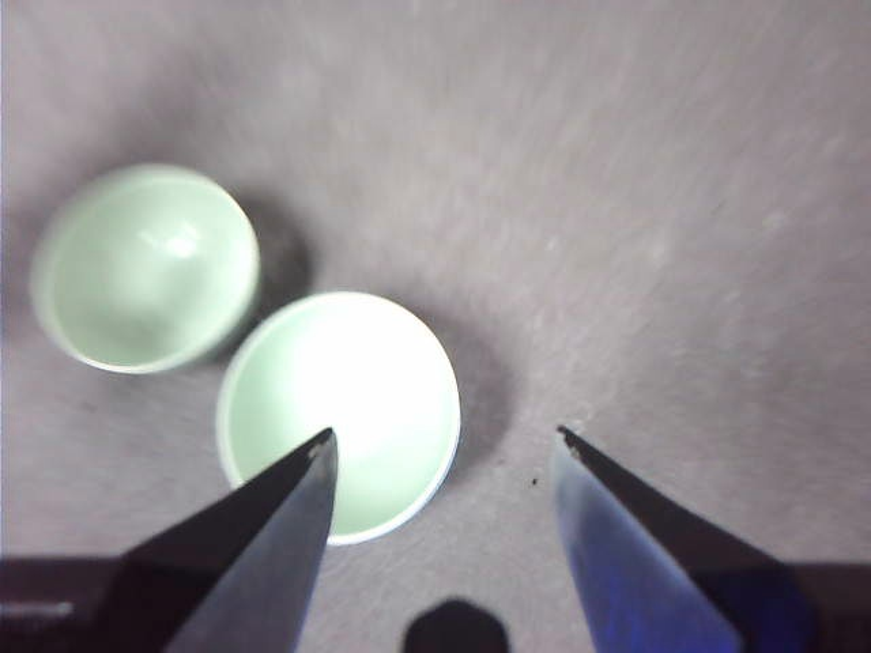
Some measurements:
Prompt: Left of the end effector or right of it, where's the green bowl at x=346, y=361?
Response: Left

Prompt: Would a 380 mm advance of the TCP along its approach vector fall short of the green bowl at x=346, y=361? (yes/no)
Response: No

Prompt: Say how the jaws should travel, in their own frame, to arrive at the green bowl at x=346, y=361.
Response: Left by 66 mm, down by 99 mm and forward by 258 mm

